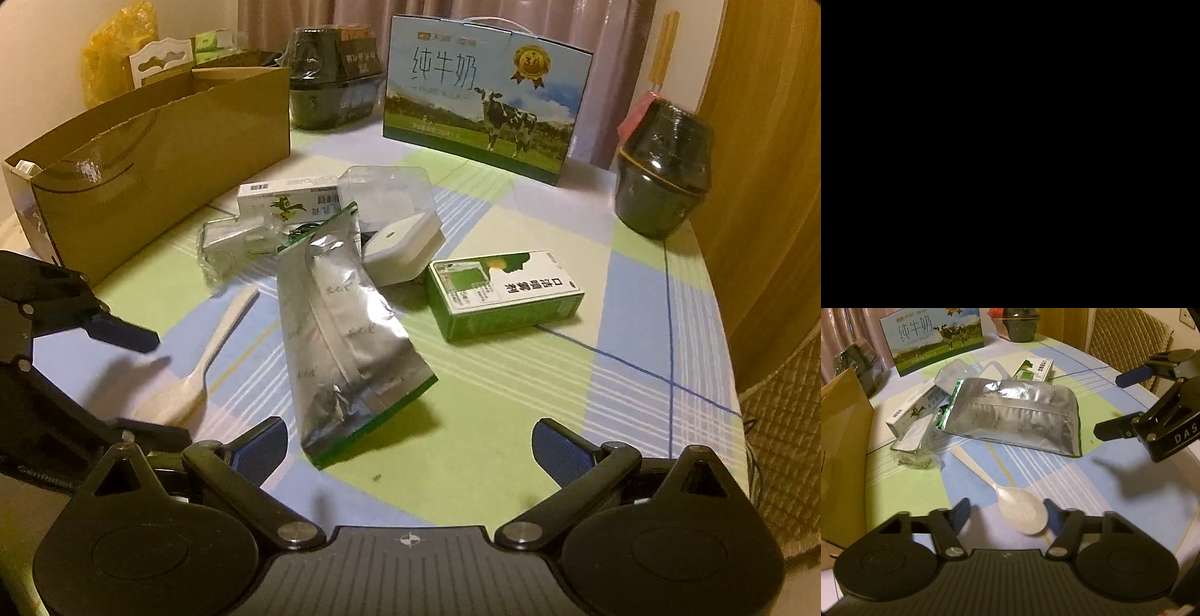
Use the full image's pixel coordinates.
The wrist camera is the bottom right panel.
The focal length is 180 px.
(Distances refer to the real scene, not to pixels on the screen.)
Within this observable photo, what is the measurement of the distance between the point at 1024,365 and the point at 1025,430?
0.173 m

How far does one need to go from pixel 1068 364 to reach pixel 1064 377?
7.3 centimetres

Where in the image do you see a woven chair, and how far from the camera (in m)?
(1126,334), 0.511 m

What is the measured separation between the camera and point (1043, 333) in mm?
676

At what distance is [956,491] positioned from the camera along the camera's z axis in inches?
7.36

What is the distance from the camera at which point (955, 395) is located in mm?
240

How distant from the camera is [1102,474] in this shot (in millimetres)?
183

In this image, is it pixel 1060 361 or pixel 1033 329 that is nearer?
pixel 1060 361

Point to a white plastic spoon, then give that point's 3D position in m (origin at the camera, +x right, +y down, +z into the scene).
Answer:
[1020,512], at (0.011, 0.046, 0.147)

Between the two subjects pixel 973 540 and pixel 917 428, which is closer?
pixel 973 540

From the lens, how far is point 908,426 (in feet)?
0.802

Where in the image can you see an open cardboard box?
(842, 450)

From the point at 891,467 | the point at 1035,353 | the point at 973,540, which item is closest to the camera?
the point at 973,540

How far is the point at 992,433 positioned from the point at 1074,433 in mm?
99

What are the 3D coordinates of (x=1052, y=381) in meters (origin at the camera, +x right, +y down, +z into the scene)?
(0.089, -0.149, 0.312)

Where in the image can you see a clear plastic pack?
(916, 448)

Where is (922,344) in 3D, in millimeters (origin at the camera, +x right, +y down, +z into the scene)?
(-234, -315, 373)

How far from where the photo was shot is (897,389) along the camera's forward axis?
362 mm

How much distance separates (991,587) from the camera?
4.3cm

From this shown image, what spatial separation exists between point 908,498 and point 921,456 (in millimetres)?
53

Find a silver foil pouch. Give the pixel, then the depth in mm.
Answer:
(1011, 417), 198 mm

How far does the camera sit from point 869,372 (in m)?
0.329
